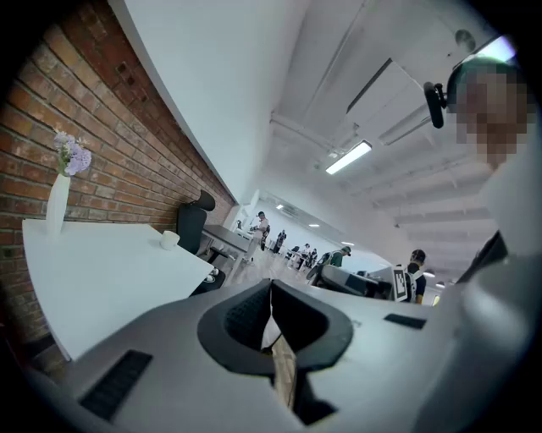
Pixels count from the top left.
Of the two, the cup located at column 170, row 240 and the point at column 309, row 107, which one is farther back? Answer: The farther one is the point at column 309, row 107.
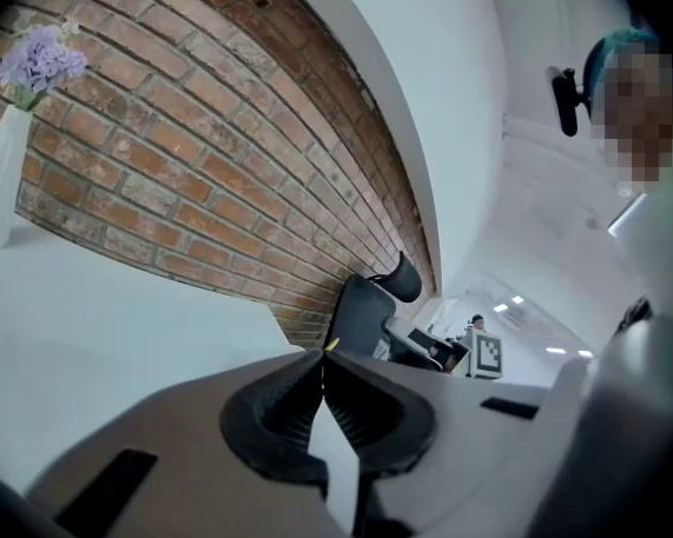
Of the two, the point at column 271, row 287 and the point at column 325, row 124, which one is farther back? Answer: The farther one is the point at column 271, row 287.
